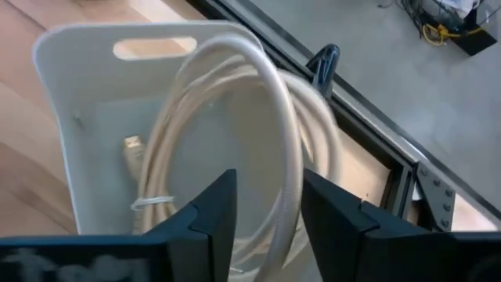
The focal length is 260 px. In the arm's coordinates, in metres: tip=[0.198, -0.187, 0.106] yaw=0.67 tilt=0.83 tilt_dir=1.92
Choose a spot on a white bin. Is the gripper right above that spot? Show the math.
White bin: at (106, 90)
Where the gripper would land: (219, 214)
Offset right in the picture ≈ -0.094 m
Offset up in the picture ≈ 0.084 m
Picture right, in the arm's axes = (cos(yaw), sin(yaw)) = (cos(0.67), sin(0.67)) = (0.784, 0.621)
Picture up, in the arm's axes = (-sin(yaw), cos(yaw)) = (-0.621, 0.784)
Move = offset right * picture right + offset up * picture up = -0.094 * (0.784, 0.621) + 0.084 * (-0.621, 0.784) = (-0.126, 0.007) m
New position = tip + move = (0.198, -0.187) + (-0.126, 0.007) = (0.072, -0.180) m
Length of the move = sqrt((-0.126)^2 + 0.007^2) = 0.126 m
Lined up (within 0.02 m)? 0.126 >= 0.02, so no
